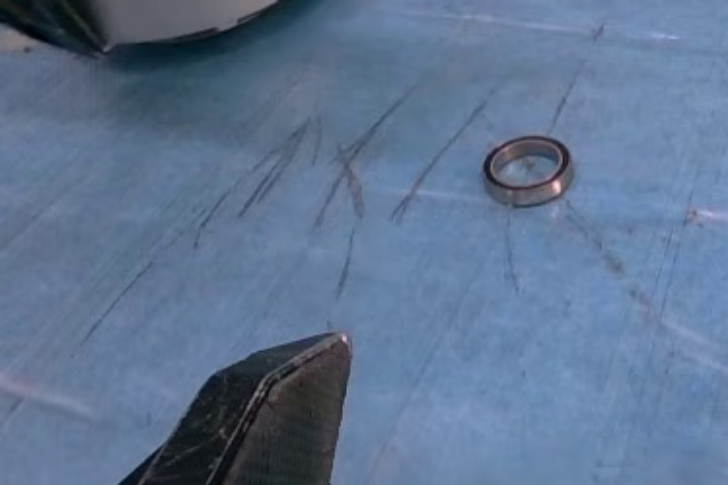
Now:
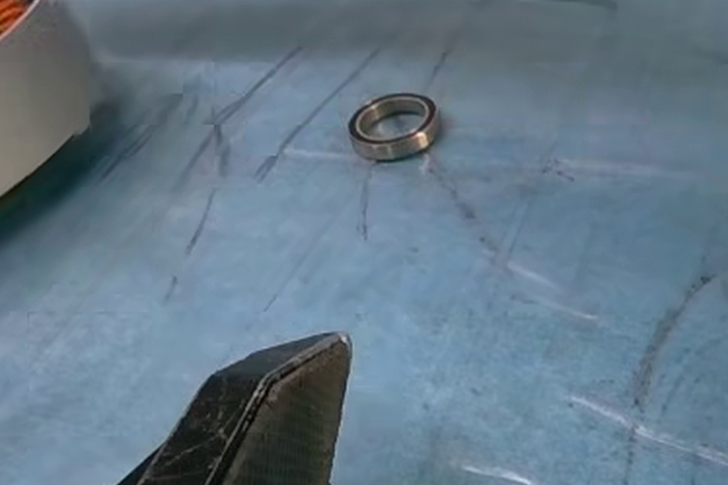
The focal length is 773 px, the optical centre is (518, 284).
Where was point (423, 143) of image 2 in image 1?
[558, 188]
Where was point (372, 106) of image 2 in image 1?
[504, 148]
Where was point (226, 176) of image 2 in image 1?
[363, 217]
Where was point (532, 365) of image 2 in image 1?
[700, 426]
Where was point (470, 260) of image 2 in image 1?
[623, 314]
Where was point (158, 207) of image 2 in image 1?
[301, 249]
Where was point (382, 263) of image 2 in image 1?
[535, 316]
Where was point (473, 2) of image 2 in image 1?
[587, 38]
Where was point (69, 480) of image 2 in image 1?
out of view
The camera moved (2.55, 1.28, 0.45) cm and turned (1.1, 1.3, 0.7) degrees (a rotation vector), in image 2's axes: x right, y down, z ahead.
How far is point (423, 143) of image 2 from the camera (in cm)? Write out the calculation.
Match in image 1: (558, 188)
Lens distortion: small
With the camera's turn undone = (558, 188) rotated by (-1.1, -1.3, -0.7) degrees = (539, 203)
Parallax in x = 539 - 423 = 116 px
Pixels from centre = 539 - 518 = 21 px
Depth = (focal length * move right - pixels from centre * move ahead) / parallax = (773 * 2.55 - 21 * 0.45) / 116 = (1971.15 - 9.45) / 116 = 1961.7 / 116 = 16.9 cm
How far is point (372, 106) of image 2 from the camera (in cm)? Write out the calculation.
Match in image 1: (504, 148)
Lens distortion: small
With the camera's turn undone = (504, 148) rotated by (-1.1, -1.3, -0.7) degrees = (485, 163)
Parallax in x = 485 - 372 = 113 px
Pixels from centre = 485 - 518 = -33 px
Depth = (focal length * move right - pixels from centre * move ahead) / parallax = (773 * 2.55 - (-33) * 0.45) / 113 = (1971.15 - (-14.85)) / 113 = 1986 / 113 = 17.6 cm
